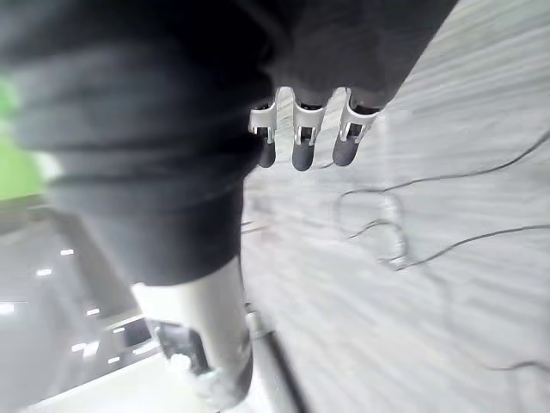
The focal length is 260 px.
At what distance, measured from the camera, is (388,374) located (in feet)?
3.058

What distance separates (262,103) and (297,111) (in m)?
0.057

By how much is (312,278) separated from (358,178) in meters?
0.550

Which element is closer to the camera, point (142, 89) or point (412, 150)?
point (142, 89)

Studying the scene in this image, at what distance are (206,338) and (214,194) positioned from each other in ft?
0.194

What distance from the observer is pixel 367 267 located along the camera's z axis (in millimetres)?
930

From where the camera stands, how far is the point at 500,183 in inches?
22.00

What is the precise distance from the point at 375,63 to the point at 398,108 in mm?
759

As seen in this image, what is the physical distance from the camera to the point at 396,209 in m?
0.789

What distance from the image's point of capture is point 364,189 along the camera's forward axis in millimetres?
879

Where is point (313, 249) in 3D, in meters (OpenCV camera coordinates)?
(0.205, 0.151, 1.189)

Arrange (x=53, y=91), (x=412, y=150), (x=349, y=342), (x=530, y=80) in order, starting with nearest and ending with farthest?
(x=53, y=91)
(x=530, y=80)
(x=412, y=150)
(x=349, y=342)

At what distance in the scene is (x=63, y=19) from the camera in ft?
0.135

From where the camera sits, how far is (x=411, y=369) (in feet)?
2.774

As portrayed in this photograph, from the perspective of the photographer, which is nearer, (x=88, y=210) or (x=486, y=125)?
(x=88, y=210)

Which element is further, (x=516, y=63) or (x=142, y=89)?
(x=516, y=63)

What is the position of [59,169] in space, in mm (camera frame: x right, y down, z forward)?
(-47, -11, 59)

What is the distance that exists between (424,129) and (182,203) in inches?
30.10

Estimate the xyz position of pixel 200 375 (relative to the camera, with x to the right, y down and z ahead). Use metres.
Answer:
(-0.029, 0.069, 0.113)

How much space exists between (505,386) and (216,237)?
0.902 m

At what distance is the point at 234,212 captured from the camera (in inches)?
3.04

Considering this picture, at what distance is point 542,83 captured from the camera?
47.6 cm

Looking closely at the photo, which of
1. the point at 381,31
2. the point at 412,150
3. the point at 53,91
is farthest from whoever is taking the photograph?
the point at 412,150
